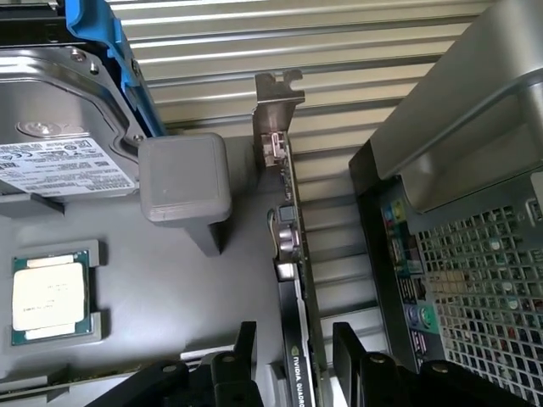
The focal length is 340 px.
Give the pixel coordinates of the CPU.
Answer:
[49, 298]

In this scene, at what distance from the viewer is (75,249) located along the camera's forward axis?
22.0cm

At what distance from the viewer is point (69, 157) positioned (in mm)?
163

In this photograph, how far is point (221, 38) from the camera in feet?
0.94

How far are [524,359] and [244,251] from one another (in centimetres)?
16.6

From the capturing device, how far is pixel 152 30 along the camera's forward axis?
0.926ft

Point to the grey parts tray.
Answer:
(144,287)

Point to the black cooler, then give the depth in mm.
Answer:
(298, 373), 157 mm

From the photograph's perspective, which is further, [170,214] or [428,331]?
[428,331]

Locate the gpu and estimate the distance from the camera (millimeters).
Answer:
[288, 241], 170 millimeters

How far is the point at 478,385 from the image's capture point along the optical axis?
0.09 meters

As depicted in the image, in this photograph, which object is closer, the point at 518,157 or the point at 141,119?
the point at 518,157

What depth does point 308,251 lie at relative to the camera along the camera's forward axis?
0.821ft

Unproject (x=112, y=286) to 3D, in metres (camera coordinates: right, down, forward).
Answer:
(-0.108, 0.054, 0.226)

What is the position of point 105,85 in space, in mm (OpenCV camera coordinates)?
(-61, -45, 122)

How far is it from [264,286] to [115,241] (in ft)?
0.36

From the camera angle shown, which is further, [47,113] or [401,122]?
[401,122]

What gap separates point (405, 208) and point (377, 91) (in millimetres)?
131

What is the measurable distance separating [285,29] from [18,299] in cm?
29.1

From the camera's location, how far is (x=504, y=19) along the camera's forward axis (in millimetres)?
110

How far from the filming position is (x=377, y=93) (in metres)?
0.29

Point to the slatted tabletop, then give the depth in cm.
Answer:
(339, 50), 29.8 cm
